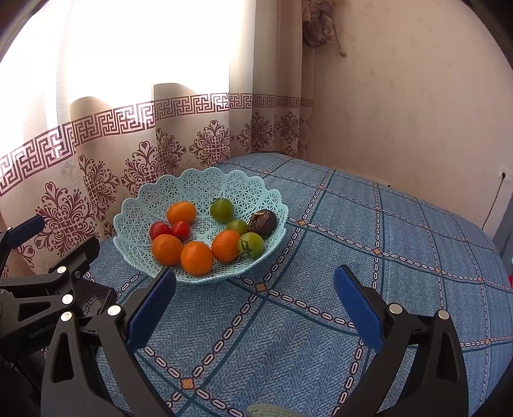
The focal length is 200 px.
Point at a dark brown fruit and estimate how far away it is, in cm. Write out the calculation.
Location: (262, 222)
Opposite edges: (251, 217), (275, 228)
Size in the image = √((275 - 251)² + (228 - 217)²) = 26 px
Real size ≈ 3.1 cm
Depth = focal length · real size / size in the image = 200 · 3.1 / 26 = 23.8 cm
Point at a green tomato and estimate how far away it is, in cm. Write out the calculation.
Location: (252, 246)
Opposite edges: (237, 245), (264, 245)
Size in the image = 264 - 237 = 27 px
Real size ≈ 2.8 cm
Depth = focal length · real size / size in the image = 200 · 2.8 / 27 = 20.7 cm
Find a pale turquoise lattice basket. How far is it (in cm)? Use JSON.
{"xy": [198, 187], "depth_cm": 31.7}
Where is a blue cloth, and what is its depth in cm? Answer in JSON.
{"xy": [271, 335], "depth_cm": 15.8}
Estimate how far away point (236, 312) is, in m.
0.18
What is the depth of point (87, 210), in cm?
22.6
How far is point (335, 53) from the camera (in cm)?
80.8
